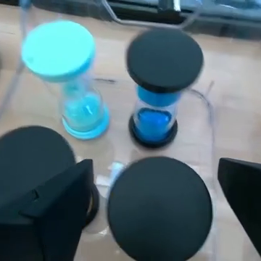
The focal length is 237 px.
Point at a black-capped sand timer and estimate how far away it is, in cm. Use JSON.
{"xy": [159, 199], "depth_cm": 10.4}
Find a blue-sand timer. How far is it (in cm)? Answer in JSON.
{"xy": [164, 61], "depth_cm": 13.6}
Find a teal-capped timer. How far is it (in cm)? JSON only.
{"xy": [61, 50], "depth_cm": 14.2}
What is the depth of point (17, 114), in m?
0.237
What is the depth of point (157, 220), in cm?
10.0
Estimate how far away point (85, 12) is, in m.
0.295
